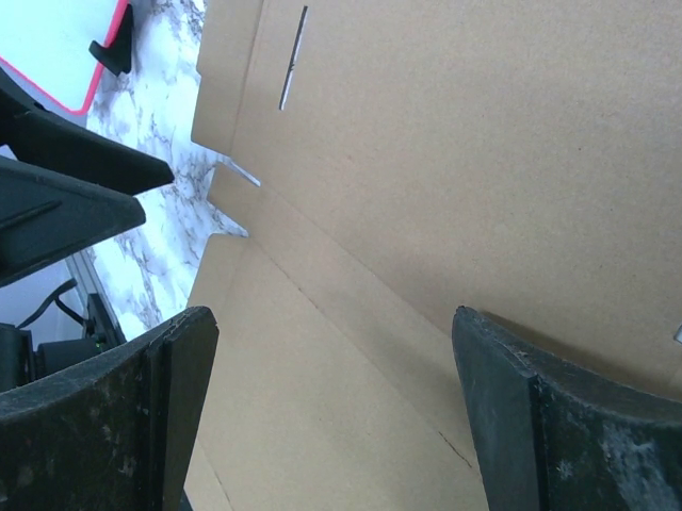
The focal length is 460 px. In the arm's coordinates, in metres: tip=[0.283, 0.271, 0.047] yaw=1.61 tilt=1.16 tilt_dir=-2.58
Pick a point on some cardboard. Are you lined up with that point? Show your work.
Cardboard: pixel (520, 159)
Where the gripper would land if lowered straight down: (407, 311)
Error right in the picture ~ 0.048 m
Error up in the picture ~ 0.047 m
Picture right, in the arm's axes = (cos(yaw), sin(yaw)) = (cos(1.61), sin(1.61)) = (-0.039, 0.999)
Picture up, in the arm's axes = (-sin(yaw), cos(yaw)) = (-0.999, -0.039)
Move = error right * picture right + error up * picture up = 0.048 * (-0.039, 0.999) + 0.047 * (-0.999, -0.039) = (-0.049, 0.046) m
New position = tip + move = (0.283, 0.271) + (-0.049, 0.046) = (0.234, 0.317) m
Length of the move = sqrt((-0.049)**2 + 0.046**2) = 0.067 m
Lined up (within 0.02 m)? 0.067 >= 0.02, so no
